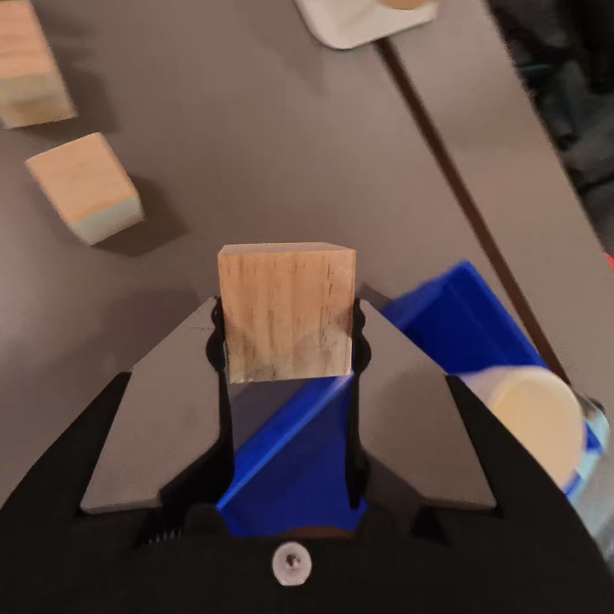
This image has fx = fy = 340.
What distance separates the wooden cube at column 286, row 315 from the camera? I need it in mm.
Around 124 millimeters.

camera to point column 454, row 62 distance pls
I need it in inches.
Around 17.1 inches.

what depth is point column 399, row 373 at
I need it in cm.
I'd say 9.3 centimeters.

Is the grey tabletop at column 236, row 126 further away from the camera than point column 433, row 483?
Yes.

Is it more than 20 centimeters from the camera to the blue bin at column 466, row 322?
Yes.

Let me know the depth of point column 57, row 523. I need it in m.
It's about 0.053 meters away.

